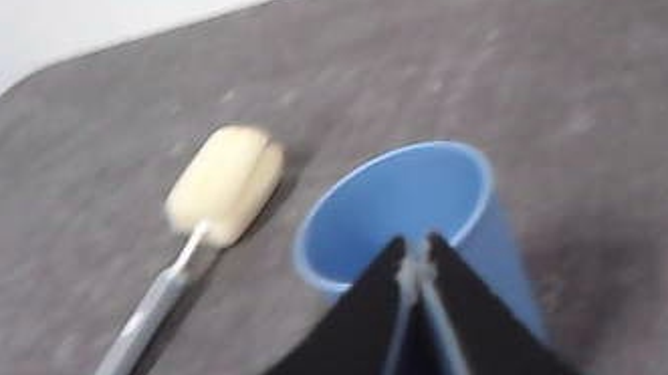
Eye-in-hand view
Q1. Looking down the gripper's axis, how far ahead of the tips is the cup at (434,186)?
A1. 212 mm

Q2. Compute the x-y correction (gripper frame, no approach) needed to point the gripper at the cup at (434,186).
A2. 8 mm to the right and 99 mm down

